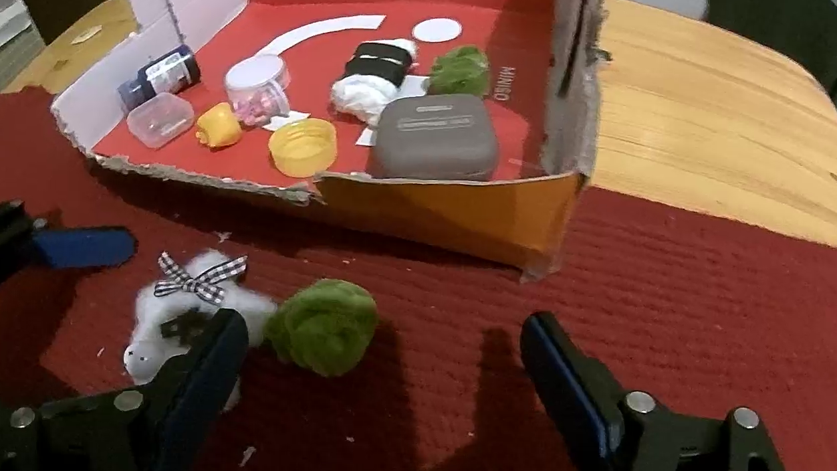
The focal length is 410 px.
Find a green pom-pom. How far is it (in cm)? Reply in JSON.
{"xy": [323, 329], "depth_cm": 11.2}
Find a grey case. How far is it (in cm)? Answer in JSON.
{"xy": [427, 136], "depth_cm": 15.6}
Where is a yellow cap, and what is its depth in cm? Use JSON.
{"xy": [305, 145], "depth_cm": 18.3}
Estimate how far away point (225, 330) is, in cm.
9.9
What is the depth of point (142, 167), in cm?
13.7
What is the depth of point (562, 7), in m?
0.23
